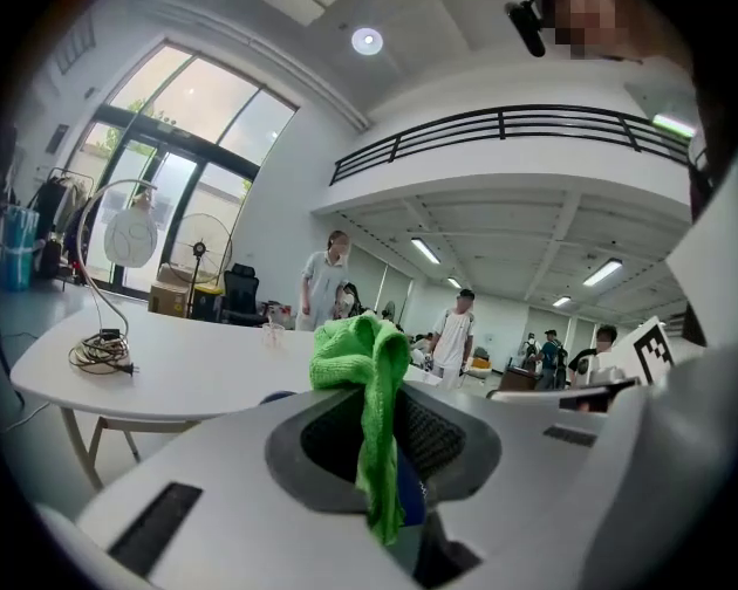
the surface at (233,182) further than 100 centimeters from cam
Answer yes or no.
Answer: Yes.
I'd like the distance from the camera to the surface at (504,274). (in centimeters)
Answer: 384.3 centimeters.
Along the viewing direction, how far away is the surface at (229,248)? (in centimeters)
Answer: 245.5 centimeters.
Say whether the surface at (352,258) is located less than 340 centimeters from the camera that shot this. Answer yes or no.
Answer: No.
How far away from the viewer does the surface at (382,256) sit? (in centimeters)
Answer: 495.0 centimeters.
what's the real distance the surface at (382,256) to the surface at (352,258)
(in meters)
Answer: 1.014 meters.
